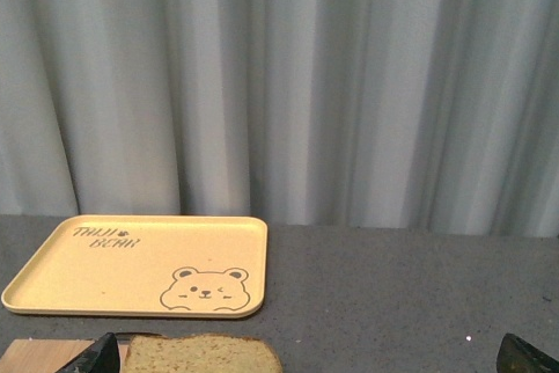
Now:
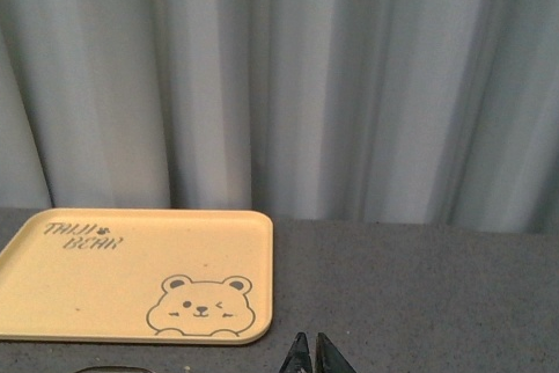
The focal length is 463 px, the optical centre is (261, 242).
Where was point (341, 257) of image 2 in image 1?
[326, 254]
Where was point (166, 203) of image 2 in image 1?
[176, 211]
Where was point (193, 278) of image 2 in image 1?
[199, 269]
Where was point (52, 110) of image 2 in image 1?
[83, 131]
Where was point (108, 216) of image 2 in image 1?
[127, 221]
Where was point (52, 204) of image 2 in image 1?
[79, 212]
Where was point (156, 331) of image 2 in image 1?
[168, 309]
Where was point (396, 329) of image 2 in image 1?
[367, 308]
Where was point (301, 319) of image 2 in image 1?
[288, 300]
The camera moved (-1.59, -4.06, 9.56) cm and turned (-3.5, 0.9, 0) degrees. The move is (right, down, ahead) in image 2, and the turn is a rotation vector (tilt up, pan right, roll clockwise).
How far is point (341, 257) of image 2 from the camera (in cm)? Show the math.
Same point in image 1: (326, 254)
Lens distortion: small
Without the rotation = (326, 254) rotated by (3.5, -0.9, 0) degrees = (319, 226)
Shift in y = 226 - 257 = -31 px
Pixels from centre = 226 - 242 = -16 px
Depth = (focal length * move down - pixels from centre * move ahead) / shift = (463 * (-4.06) - (-16) * 9.56) / (-31) = (-1879.78 - (-152.96)) / (-31) = -1726.82 / (-31) = 55.7 cm
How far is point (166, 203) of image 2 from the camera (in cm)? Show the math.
Same point in image 1: (176, 211)
Lens distortion: small
Without the rotation = (176, 211) rotated by (3.5, -0.9, 0) degrees = (168, 182)
Shift in y = 182 - 203 = -21 px
Pixels from centre = 182 - 242 = -60 px
Depth = (focal length * move down - pixels from centre * move ahead) / shift = (463 * (-4.06) - (-60) * 9.56) / (-21) = (-1879.78 - (-573.6)) / (-21) = -1306.18 / (-21) = 62.2 cm
